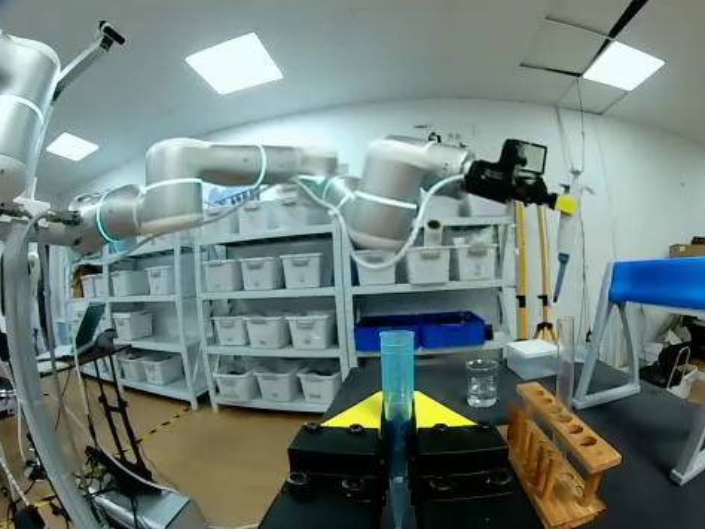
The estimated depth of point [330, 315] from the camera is 216.2 centimetres.
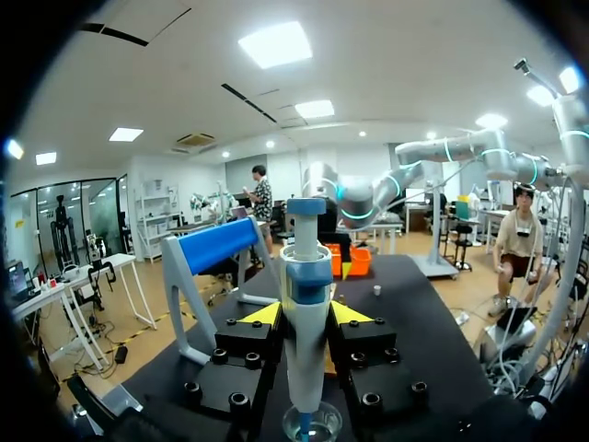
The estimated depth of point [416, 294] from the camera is 52.9 centimetres.
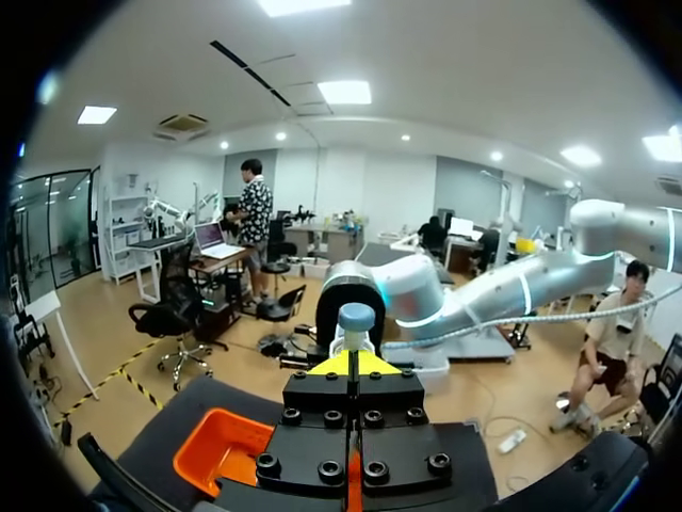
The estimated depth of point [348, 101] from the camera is 239.2 centimetres.
